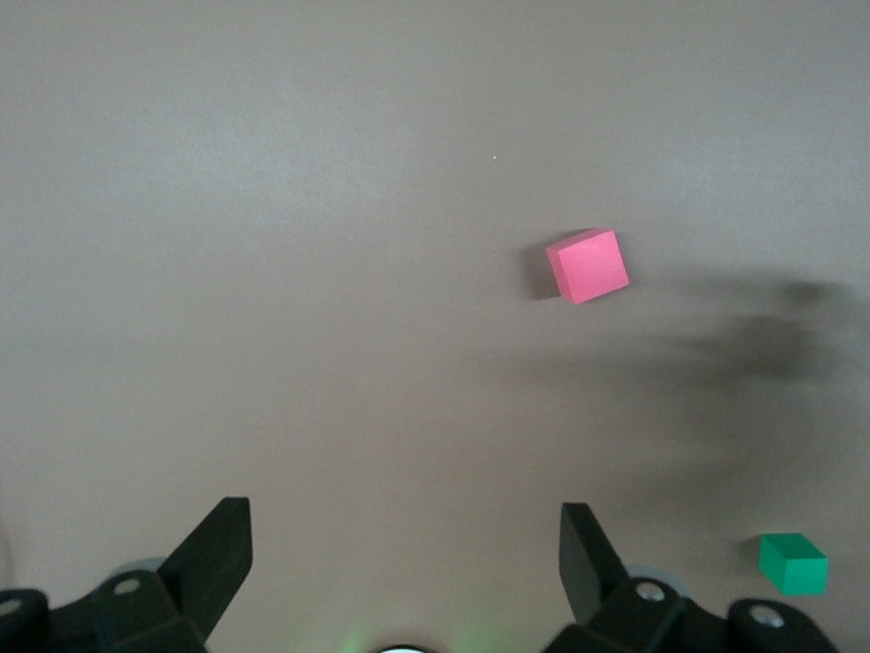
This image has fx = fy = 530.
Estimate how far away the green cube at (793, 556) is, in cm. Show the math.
Real span ≈ 7.1 cm
Edge pixels: (793, 533), (793, 595)
Apparent span = 595 − 533 = 62 px
Distance from the camera = focal length × real span ÷ apparent span = 530 × 7.1 ÷ 62 = 60.7 cm
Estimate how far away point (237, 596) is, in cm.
69.1
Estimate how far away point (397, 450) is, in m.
0.64
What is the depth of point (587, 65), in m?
0.55
